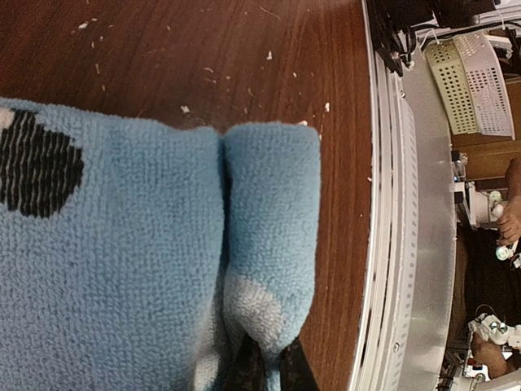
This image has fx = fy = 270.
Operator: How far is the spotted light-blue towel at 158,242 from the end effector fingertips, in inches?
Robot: That's about 2.4 inches.
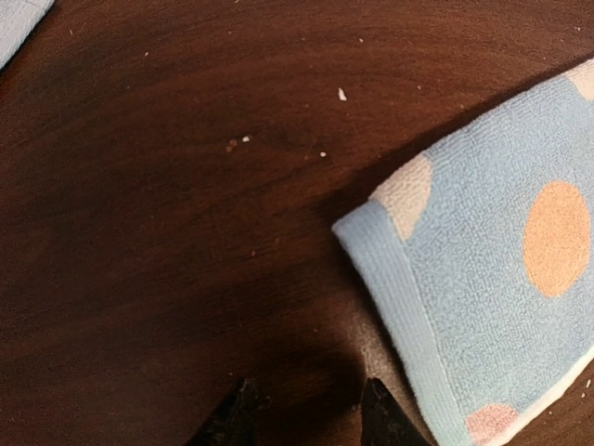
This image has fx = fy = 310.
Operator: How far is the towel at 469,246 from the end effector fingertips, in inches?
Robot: That's about 2.8 inches.
